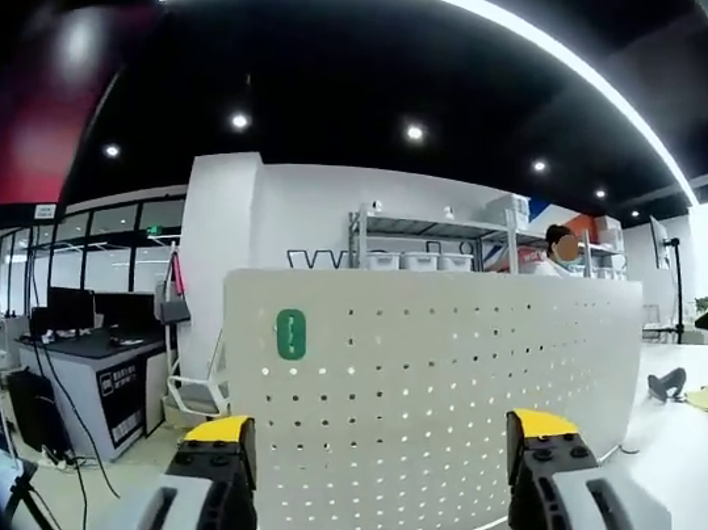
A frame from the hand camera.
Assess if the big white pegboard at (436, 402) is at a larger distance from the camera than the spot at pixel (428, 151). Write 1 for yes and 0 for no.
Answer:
0
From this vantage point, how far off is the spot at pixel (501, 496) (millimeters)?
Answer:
236 millimeters
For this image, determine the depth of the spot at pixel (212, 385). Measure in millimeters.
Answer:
1376 millimeters
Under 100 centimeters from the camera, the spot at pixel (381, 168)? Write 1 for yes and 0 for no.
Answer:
0
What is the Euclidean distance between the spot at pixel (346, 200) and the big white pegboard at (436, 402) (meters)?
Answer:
2.733 meters
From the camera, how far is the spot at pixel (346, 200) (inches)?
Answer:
112.0 inches
